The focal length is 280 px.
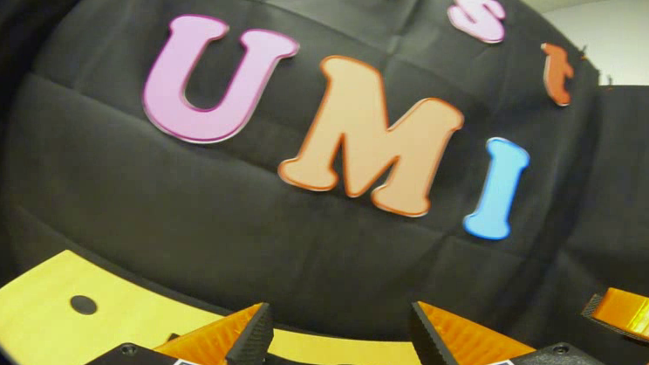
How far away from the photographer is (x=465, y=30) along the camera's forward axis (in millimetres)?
537

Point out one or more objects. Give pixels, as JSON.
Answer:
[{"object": "yellow worktop", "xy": [49, 313]}]

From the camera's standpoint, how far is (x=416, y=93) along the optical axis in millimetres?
533

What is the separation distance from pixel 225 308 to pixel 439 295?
0.499m

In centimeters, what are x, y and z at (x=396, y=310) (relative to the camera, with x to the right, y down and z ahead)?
(16.2, 34.1, 56.6)

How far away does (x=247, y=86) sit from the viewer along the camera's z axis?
1.657 ft

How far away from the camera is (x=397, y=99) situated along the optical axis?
1.740 ft

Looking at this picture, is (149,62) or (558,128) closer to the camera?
(149,62)

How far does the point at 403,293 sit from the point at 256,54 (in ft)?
2.199

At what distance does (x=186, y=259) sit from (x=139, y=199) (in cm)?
17.1

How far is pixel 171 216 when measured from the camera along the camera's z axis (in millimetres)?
493

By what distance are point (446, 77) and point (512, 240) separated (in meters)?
0.505

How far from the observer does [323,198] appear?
52.9cm

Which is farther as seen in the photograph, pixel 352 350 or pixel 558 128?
pixel 558 128

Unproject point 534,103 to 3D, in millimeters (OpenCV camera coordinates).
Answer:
(584, -250, 580)

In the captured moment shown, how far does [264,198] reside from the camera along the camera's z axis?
518 millimetres

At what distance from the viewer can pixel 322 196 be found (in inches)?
20.82
